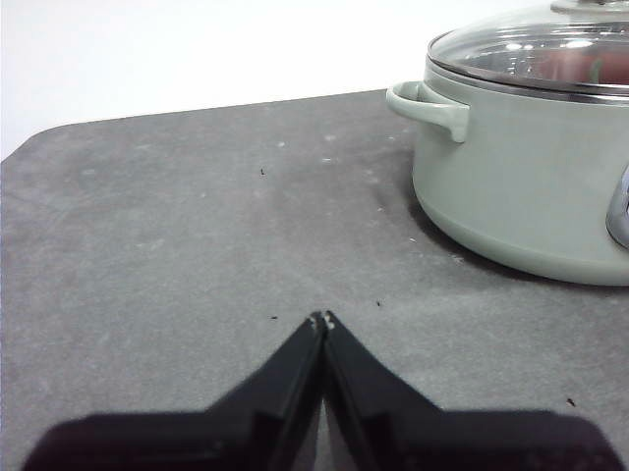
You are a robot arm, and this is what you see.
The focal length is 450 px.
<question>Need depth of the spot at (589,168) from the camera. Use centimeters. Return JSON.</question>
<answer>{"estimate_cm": 25.6}</answer>
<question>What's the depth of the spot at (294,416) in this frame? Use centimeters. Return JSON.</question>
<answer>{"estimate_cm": 8.4}</answer>
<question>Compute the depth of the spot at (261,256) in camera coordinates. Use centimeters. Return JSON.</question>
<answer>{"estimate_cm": 37.6}</answer>
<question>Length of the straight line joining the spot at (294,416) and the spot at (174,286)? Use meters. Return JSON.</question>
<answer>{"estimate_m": 0.286}</answer>
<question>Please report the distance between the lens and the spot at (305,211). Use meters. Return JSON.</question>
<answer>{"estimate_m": 0.434}</answer>
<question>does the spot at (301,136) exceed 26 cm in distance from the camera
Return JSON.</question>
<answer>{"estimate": true}</answer>
